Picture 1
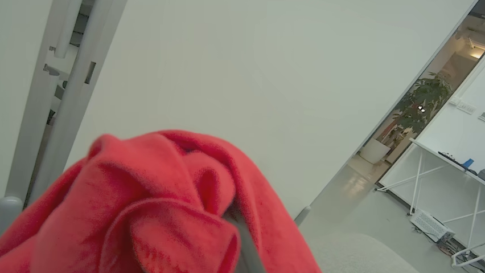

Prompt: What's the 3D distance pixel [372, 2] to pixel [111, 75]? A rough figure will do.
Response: 617 mm

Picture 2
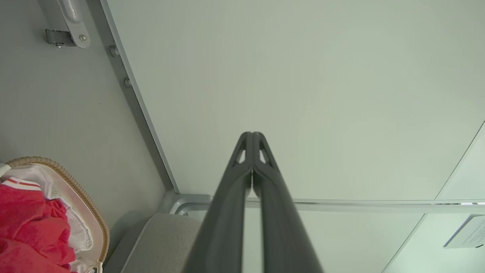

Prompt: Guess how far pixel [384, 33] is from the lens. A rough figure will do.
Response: 464 mm

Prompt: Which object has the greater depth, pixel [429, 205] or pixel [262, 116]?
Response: pixel [429, 205]

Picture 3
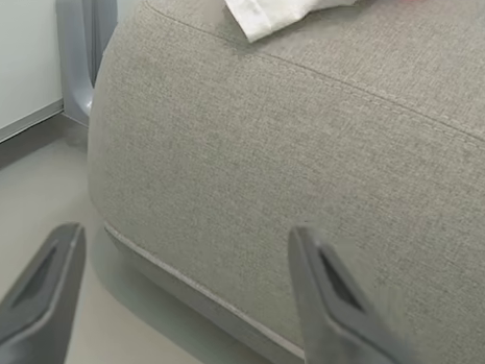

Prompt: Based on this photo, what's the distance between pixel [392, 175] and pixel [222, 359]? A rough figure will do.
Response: 306 mm

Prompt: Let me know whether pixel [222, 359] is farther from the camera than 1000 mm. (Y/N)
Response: N

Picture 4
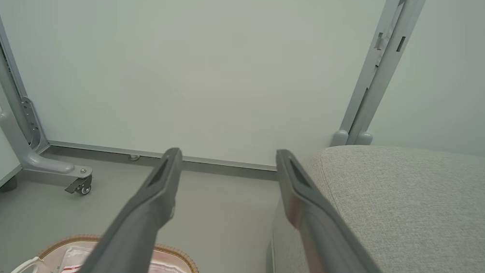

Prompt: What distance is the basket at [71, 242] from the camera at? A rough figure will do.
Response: 416 mm

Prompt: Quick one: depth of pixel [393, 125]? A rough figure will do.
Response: 713 mm

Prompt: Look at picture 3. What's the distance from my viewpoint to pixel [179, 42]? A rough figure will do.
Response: 387 mm

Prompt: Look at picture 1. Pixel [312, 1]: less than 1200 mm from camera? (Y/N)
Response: Y

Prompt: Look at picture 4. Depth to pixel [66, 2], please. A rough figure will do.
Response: 543 mm

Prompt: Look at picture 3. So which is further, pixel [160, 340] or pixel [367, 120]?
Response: pixel [160, 340]

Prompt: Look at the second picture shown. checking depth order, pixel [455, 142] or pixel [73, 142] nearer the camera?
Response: pixel [73, 142]

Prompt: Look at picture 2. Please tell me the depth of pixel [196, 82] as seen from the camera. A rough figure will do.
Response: 622 mm

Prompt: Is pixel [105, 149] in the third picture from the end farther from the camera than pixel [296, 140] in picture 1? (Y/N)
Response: N

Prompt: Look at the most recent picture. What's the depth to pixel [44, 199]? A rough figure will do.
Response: 657 mm

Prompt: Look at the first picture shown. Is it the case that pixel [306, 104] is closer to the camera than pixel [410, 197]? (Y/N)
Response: Y

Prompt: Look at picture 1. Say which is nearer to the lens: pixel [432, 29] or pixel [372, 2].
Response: pixel [372, 2]

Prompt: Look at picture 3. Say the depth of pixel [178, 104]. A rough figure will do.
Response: 385 mm

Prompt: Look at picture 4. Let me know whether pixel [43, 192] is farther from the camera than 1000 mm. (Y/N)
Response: N

